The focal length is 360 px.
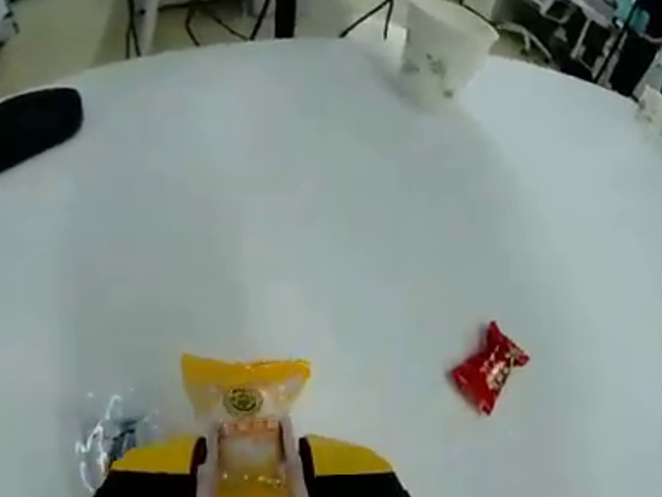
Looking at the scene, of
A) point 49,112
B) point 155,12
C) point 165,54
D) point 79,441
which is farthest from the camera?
point 155,12

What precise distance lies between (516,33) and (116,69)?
3841mm

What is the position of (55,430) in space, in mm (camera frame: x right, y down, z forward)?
(-122, 85, 116)

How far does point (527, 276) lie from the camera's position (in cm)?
21.6

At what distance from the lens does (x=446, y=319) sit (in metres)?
0.19

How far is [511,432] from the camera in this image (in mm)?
161

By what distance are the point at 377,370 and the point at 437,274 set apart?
0.07m

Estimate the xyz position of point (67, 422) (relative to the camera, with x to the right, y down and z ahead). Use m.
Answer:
(-0.116, 0.080, 0.120)

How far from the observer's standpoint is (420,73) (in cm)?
26.2

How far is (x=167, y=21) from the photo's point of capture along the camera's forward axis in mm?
1797

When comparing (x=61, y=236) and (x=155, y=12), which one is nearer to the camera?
(x=61, y=236)

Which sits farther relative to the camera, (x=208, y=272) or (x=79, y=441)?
(x=208, y=272)

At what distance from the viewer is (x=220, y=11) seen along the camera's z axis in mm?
1945

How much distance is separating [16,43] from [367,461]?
10.253 ft

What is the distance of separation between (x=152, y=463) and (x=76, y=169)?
203mm

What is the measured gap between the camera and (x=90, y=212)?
179 millimetres

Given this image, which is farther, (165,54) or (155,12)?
(155,12)

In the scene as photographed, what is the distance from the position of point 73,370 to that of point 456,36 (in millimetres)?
317

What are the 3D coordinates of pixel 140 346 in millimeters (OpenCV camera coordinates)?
(-87, 46, 148)

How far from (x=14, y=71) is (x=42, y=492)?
99.60 inches

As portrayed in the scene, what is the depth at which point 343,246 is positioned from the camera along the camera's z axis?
0.649 ft

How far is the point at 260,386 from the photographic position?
13.4 centimetres

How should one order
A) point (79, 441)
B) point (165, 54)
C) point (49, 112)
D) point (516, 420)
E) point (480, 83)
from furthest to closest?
point (480, 83) > point (165, 54) > point (49, 112) > point (516, 420) > point (79, 441)
